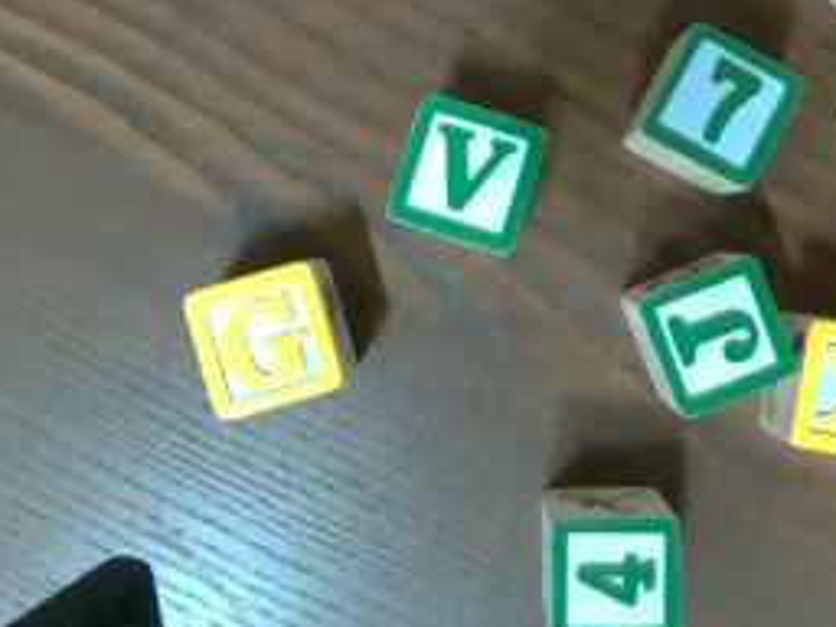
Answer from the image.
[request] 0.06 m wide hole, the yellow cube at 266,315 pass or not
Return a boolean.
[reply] true
